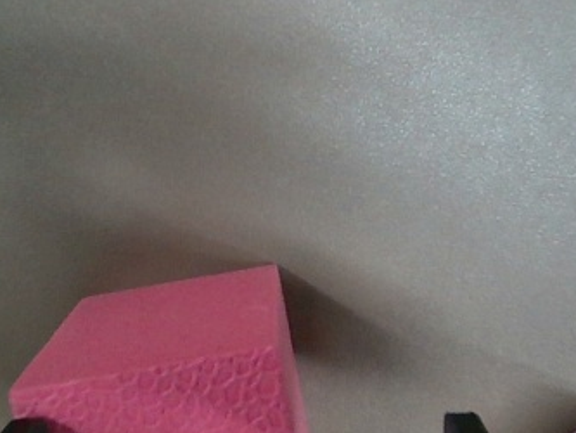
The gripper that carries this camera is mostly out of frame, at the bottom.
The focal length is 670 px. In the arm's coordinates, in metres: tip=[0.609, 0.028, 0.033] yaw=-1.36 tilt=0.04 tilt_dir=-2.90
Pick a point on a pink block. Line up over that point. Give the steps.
Pink block: at (163, 385)
Where the gripper would land: (248, 423)
Gap right in the image ≈ -0.016 m
Gap up in the image ≈ 0.020 m
Image right, in the arm's axes = (cos(yaw), sin(yaw)) = (cos(-1.36), sin(-1.36)) = (0.209, -0.978)
Image up, in the arm's axes = (-sin(yaw), cos(yaw)) = (0.978, 0.209)
Move = gap right × image right + gap up × image up = -0.016 × (0.209, -0.978) + 0.020 × (0.978, 0.209) = (0.016, 0.020) m
Goal = tip + move = (0.609, 0.028) + (0.016, 0.020) = (0.625, 0.048) m
Distance to move = √(0.016² + 0.020²) = 0.026 m
Lined up before moving (within 0.02 m)? 0.026 ≥ 0.02, so no
